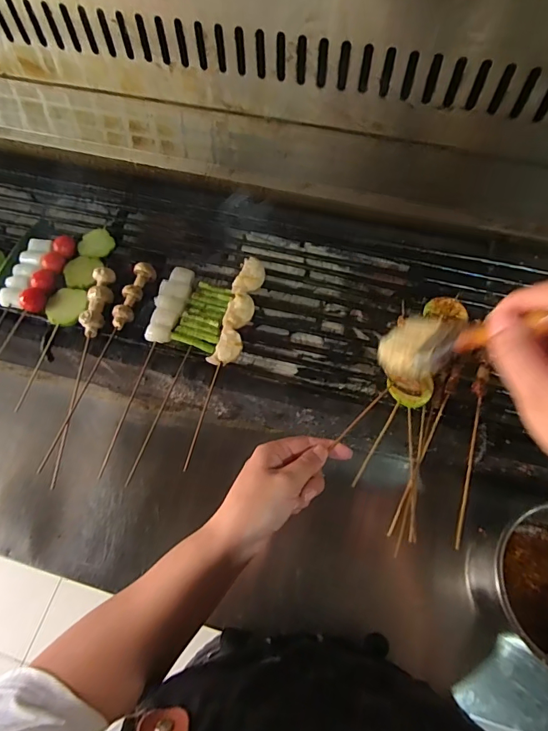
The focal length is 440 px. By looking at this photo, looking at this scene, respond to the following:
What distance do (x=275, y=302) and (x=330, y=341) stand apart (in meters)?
0.083

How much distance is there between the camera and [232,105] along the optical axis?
475 millimetres

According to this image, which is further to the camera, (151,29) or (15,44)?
(15,44)

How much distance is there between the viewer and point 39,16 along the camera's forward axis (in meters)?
0.440

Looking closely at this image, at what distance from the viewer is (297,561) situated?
20.64 inches

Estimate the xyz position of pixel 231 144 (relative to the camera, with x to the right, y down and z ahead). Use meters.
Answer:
(-0.051, -0.266, 0.524)

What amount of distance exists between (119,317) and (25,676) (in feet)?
1.028

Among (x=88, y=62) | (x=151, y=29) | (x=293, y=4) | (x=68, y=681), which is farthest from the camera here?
(x=88, y=62)

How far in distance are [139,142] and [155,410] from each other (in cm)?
35.3

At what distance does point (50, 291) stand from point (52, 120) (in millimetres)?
247

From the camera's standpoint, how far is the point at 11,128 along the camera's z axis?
0.592 m

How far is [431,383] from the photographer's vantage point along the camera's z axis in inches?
16.87

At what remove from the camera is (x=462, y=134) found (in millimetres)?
435

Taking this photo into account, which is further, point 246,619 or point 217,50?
point 246,619

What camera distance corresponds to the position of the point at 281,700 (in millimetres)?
244

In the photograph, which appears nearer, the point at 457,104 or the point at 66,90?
the point at 457,104

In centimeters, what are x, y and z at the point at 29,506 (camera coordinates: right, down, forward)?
(-30.5, 17.5, 54.6)

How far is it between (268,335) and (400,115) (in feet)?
0.860

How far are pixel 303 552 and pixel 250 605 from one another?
0.271 feet

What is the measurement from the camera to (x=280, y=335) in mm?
513

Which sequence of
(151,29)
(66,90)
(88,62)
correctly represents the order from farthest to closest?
(66,90), (88,62), (151,29)

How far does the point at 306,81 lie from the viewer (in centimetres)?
42.9

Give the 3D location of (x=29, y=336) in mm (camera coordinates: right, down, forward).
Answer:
(-292, -35, 521)
